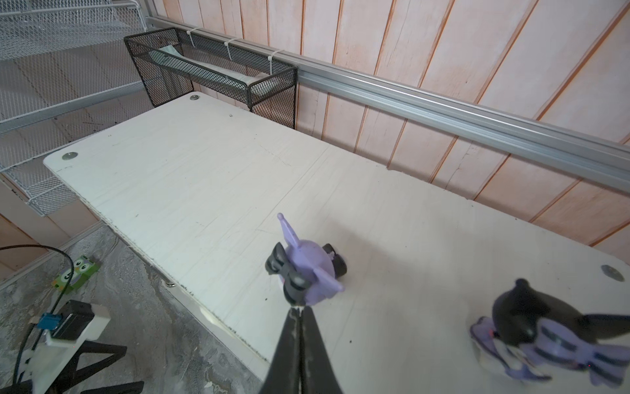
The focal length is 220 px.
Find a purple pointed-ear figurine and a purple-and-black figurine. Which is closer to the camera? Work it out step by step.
Purple pointed-ear figurine: at (309, 267), depth ≈ 11.7 cm
Purple-and-black figurine: at (536, 331), depth ≈ 9.5 cm
Compare the depths: 9.5 < 11.7
Answer: purple-and-black figurine
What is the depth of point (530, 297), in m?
0.101
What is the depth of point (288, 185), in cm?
21.6
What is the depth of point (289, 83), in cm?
36.8
